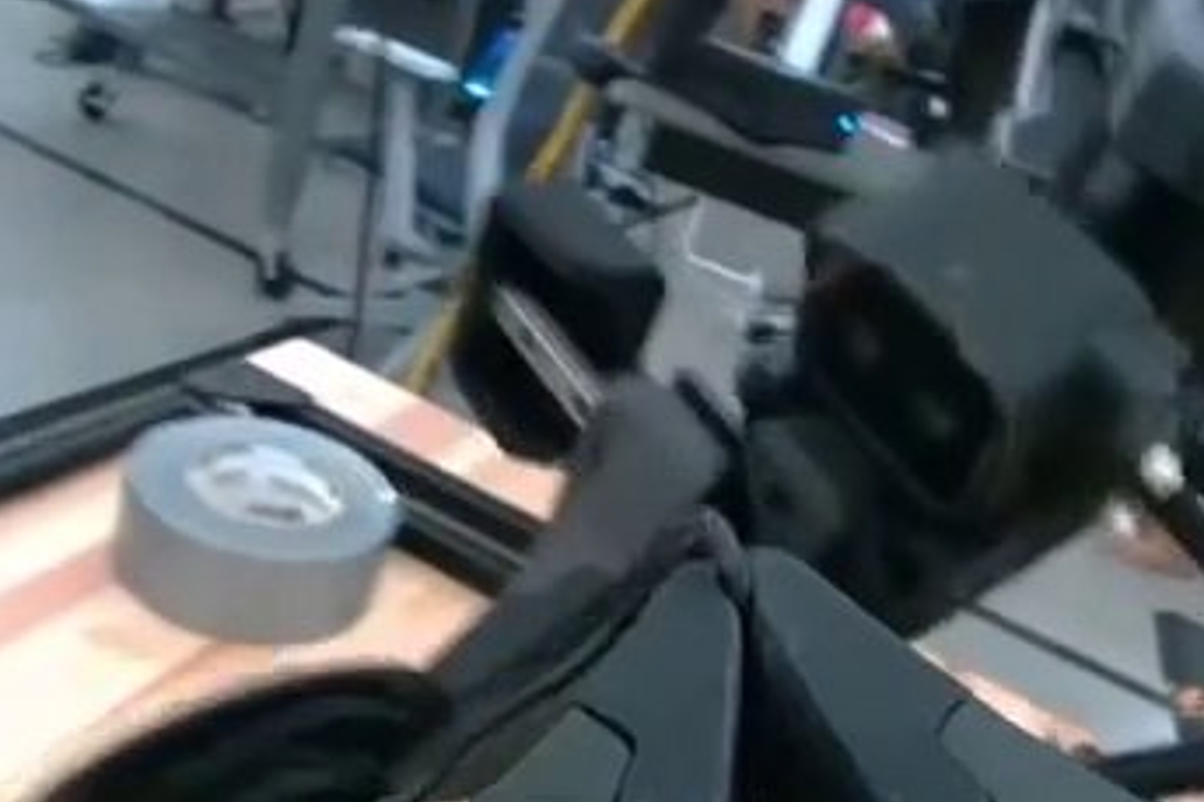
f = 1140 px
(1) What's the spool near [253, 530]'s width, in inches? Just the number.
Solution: 4.9
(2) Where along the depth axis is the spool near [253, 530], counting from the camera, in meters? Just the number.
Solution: 0.538
